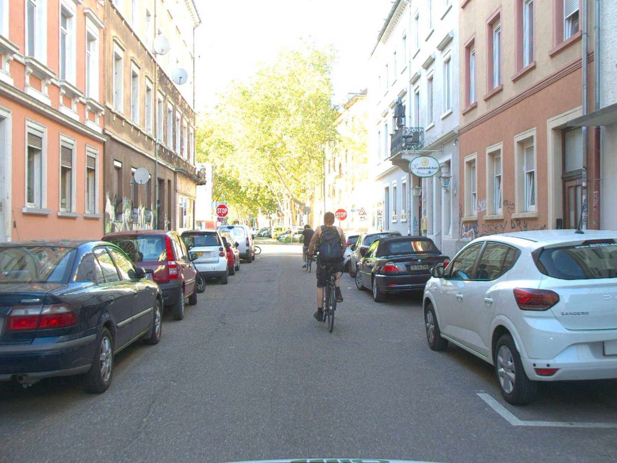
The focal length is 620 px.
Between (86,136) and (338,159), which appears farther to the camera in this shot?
(338,159)

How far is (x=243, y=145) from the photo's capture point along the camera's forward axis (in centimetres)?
6728

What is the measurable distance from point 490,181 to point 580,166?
503 centimetres

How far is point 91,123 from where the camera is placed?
1902 centimetres

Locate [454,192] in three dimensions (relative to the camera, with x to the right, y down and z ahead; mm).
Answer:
(5084, -1306, 21725)

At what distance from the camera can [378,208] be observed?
42.1 m

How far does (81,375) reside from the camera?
234 inches

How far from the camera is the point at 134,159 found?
24689 mm

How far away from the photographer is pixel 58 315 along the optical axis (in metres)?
5.15

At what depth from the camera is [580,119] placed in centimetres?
1090

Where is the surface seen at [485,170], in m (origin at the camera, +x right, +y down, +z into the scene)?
(5.19, -1.71, 18.30)

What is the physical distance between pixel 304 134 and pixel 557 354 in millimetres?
58818

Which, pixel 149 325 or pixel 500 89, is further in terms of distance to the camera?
pixel 500 89

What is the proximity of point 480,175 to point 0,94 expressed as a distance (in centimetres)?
1305

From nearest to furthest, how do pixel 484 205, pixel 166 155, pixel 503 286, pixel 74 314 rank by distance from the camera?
pixel 74 314, pixel 503 286, pixel 484 205, pixel 166 155

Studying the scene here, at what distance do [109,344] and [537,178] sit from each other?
11385mm

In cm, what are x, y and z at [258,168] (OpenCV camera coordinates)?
(-536, -641, 6636)

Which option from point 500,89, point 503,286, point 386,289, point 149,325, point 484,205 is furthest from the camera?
point 484,205

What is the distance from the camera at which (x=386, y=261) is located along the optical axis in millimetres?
13116

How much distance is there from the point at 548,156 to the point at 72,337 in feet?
38.3

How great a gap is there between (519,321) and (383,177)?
3219cm

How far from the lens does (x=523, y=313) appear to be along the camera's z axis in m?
5.56

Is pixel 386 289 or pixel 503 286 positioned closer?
pixel 503 286
